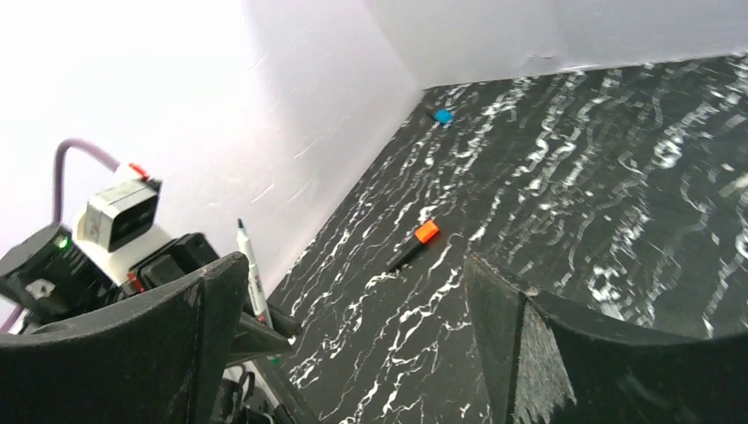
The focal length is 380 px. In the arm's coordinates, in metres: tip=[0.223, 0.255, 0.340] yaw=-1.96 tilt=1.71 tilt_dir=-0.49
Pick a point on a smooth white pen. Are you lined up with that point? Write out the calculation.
Smooth white pen: pixel (258, 299)
Going straight down, the gripper lands: below the image
Gap right in the image ≈ -0.145 m
Gap up in the image ≈ 0.083 m
Image right, in the arm's axes = (cos(yaw), sin(yaw)) = (cos(-1.96), sin(-1.96)) = (-0.379, -0.925)
Image up, in the arm's axes = (-sin(yaw), cos(yaw)) = (0.925, -0.379)
Move = gap right · image right + gap up · image up = -0.145 · (-0.379, -0.925) + 0.083 · (0.925, -0.379) = (0.132, 0.103) m
Goal = tip + move = (0.223, 0.255) + (0.132, 0.103) = (0.355, 0.358) m
Distance to move = √(0.132² + 0.103²) = 0.167 m
Lined up (within 0.02 m)? 0.167 ≥ 0.02, so no
